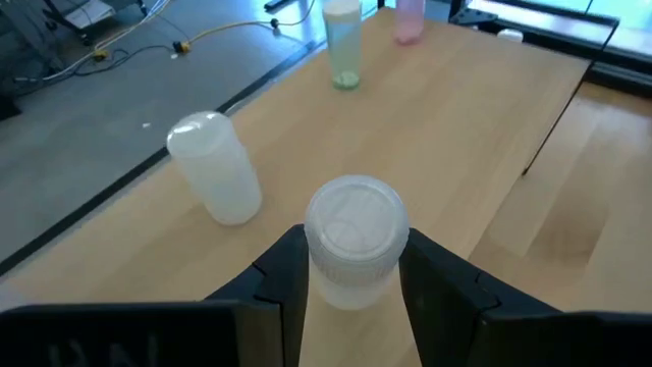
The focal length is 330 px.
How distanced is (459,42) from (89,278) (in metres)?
0.329

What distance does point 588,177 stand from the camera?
366 mm

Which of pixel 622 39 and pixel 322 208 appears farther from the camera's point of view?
pixel 622 39

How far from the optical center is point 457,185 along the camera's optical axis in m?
0.200

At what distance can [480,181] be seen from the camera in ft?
0.656

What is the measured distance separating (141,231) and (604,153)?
1.581 feet

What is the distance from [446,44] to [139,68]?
2.377m

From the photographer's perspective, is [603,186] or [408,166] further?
[603,186]

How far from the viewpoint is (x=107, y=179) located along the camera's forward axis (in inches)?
61.89

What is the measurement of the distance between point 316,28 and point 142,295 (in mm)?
2388

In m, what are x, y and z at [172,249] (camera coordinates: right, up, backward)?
(-0.091, -0.036, -0.190)

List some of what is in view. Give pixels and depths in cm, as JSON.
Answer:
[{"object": "small whitish white-capped bottle", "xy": [356, 240], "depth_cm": 9.5}, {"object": "green-tinted bottle", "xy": [342, 46], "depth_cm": 24.2}]

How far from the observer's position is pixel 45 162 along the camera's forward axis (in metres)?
1.690

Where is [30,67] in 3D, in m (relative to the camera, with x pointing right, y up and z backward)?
(-1.974, 0.784, -2.157)

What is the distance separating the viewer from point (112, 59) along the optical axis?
88.29 inches

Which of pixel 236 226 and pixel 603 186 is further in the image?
pixel 603 186

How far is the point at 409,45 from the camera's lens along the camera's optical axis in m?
0.296

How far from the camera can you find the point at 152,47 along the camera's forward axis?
228.8cm
